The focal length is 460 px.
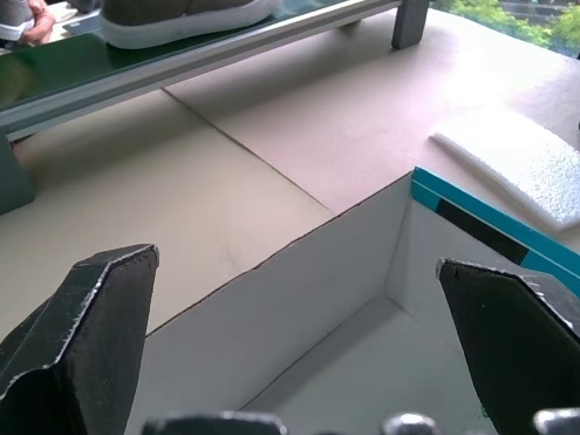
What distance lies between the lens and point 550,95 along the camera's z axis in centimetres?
47.8

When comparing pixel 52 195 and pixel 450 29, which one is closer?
pixel 52 195

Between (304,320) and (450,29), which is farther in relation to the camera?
(450,29)

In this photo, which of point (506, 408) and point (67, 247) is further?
point (67, 247)

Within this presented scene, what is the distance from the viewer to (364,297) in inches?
10.80

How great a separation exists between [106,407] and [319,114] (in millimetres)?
407

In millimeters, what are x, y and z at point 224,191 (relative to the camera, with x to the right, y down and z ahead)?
(-51, -20, 360)

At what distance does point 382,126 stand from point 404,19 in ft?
0.600

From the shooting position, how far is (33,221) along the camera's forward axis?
33.1 cm

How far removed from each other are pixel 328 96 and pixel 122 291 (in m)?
0.425

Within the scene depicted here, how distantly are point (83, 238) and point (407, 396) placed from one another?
233mm

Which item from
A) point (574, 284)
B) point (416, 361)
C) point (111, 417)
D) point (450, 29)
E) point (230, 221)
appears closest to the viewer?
point (111, 417)

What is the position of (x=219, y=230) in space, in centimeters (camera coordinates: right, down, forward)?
(-5.0, 0.9, 32.7)

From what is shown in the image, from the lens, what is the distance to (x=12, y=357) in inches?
2.25

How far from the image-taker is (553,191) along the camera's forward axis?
350 mm

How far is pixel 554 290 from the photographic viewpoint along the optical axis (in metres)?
0.074

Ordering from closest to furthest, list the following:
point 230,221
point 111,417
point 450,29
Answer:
1. point 111,417
2. point 230,221
3. point 450,29

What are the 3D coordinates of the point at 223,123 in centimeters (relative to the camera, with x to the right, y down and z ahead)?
(-6.2, -8.7, 43.3)

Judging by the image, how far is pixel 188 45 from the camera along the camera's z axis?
39.3 cm

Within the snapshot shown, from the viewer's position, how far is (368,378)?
24.9 centimetres

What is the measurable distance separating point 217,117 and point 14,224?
0.655ft

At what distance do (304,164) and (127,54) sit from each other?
169 millimetres

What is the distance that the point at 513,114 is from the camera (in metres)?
0.440
